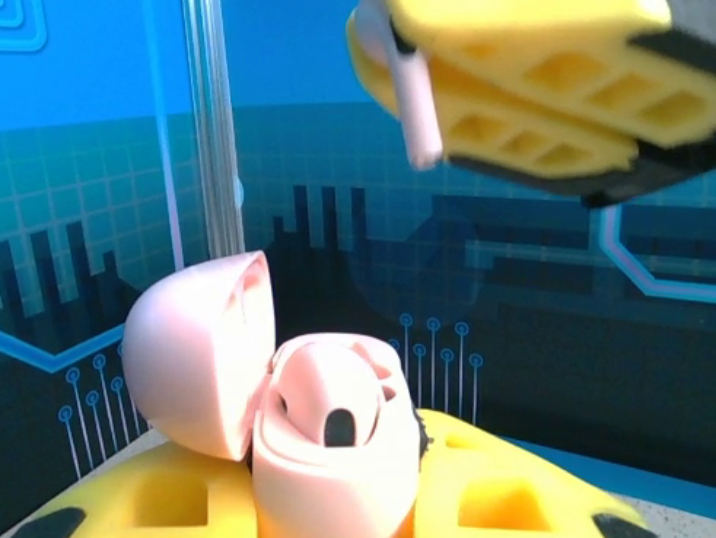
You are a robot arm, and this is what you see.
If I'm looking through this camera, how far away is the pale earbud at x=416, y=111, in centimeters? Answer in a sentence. The z-distance from the camera to the pale earbud at x=416, y=111 is 9.0 centimeters.
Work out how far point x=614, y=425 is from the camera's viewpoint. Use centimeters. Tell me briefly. Measured from the camera, point x=614, y=425 is 65.9 centimeters away.
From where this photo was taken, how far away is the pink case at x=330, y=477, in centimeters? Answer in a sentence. The distance between the lens and the pink case at x=330, y=477 is 6.3 centimeters.
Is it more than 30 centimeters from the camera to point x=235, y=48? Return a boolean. true
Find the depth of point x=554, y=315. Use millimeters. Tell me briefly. Point x=554, y=315 sits 652 millimeters from the camera.
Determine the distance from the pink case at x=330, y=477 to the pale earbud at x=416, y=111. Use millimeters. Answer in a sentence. The pink case at x=330, y=477 and the pale earbud at x=416, y=111 sit about 56 millimeters from each other.
